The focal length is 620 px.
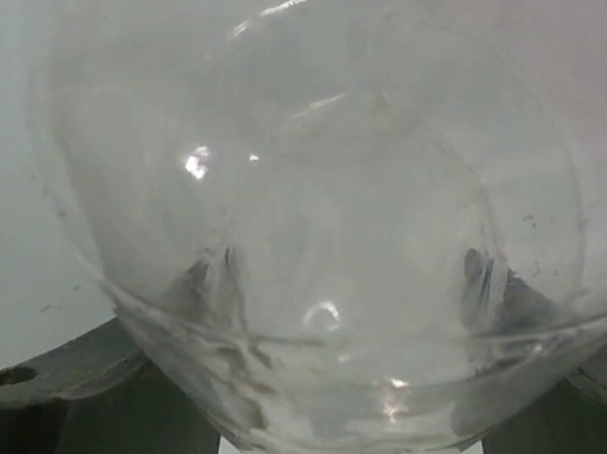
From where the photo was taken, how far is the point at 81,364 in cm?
8.6

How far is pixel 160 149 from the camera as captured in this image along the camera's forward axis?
34.0 centimetres

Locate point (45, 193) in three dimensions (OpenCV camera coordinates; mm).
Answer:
(-125, -17, 310)

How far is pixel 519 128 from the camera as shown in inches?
16.04

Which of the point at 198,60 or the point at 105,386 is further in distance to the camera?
the point at 198,60

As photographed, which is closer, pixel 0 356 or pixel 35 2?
pixel 0 356

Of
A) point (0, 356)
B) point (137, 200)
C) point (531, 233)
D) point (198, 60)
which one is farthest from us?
point (531, 233)

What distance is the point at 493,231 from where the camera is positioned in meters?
0.387

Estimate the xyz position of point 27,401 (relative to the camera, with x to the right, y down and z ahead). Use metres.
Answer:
(-0.028, 0.018, 0.066)

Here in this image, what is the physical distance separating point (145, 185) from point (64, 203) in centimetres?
4.0

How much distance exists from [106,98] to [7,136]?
5.6cm

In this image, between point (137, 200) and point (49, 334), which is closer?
point (49, 334)

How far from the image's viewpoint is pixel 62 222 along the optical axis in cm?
31.2

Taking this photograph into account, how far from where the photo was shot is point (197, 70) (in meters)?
0.361

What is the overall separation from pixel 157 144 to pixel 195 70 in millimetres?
53

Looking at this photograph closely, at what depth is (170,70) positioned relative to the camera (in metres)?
0.358

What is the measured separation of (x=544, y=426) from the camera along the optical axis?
0.084 metres

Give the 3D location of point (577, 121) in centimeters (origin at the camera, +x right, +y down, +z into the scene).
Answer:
(20.0, -7.7, 43.4)

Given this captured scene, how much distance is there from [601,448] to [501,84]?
38.5cm

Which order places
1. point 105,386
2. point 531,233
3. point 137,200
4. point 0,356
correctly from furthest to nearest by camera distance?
point 531,233, point 137,200, point 0,356, point 105,386

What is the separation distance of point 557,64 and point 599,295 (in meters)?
0.168

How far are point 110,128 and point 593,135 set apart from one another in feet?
1.080

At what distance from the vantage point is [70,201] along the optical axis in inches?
12.56
